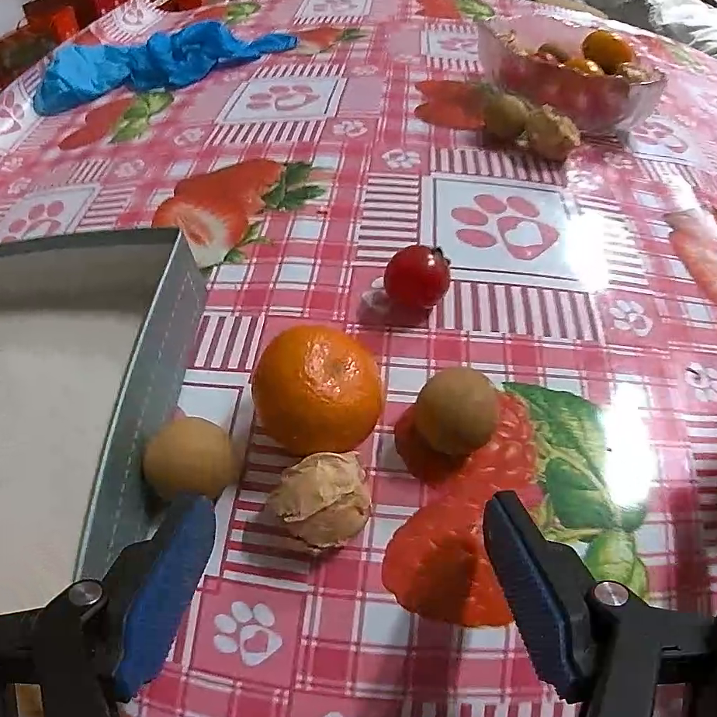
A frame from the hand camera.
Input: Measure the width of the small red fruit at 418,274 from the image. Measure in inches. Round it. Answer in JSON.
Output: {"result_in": 1}
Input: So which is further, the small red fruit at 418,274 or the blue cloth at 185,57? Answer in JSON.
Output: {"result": "blue cloth"}
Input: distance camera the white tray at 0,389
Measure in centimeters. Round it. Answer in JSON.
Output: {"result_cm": 16}
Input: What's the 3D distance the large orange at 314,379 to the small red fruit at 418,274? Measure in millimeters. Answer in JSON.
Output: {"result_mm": 59}
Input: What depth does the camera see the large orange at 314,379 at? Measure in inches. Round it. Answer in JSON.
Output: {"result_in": 5}
